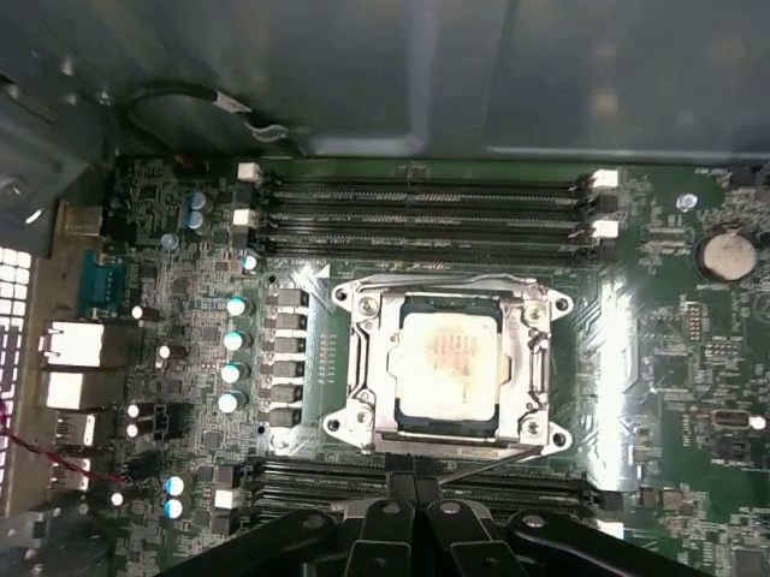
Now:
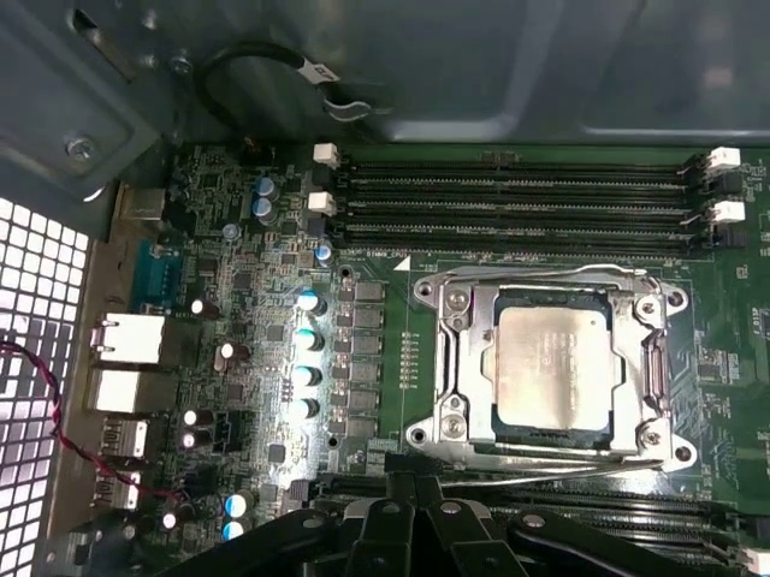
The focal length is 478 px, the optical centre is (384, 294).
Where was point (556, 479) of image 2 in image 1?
[450, 462]
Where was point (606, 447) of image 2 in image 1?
[493, 435]
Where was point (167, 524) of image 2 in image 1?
[116, 502]
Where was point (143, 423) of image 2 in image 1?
[91, 416]
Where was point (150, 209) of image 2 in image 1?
[89, 226]
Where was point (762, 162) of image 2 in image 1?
[647, 178]
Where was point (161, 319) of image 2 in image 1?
[101, 327]
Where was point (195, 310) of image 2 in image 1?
[135, 316]
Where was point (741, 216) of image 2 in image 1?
[615, 234]
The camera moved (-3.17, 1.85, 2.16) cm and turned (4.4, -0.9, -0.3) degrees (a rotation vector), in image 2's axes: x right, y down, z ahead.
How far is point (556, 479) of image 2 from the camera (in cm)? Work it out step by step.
In image 1: (450, 462)
Lens distortion: small
With the camera's turn undone = (450, 462) rotated by (-4.4, 0.9, 0.3) degrees = (459, 505)
Parallax in x = 459 - 556 = -97 px
Pixels from centre = 459 - 384 = 75 px
Depth = (focal length · move right - pixels from centre · move ahead) / parallax = (478 · (-3.17) - 75 · 2.16) / (-97) = (-1515.26 - 162) / (-97) = -1677.26 / (-97) = 17.3 cm
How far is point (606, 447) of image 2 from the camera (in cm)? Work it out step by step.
In image 1: (493, 435)
Lens distortion: small
With the camera's turn undone = (493, 435) rotated by (-4.4, 0.9, 0.3) degrees = (503, 477)
Parallax in x = 503 - 606 = -103 px
Pixels from centre = 503 - 384 = 119 px
Depth = (focal length · move right - pixels from centre · move ahead) / parallax = (478 · (-3.17) - 119 · 2.16) / (-103) = (-1515.26 - 257.04) / (-103) = -1772.3 / (-103) = 17.2 cm
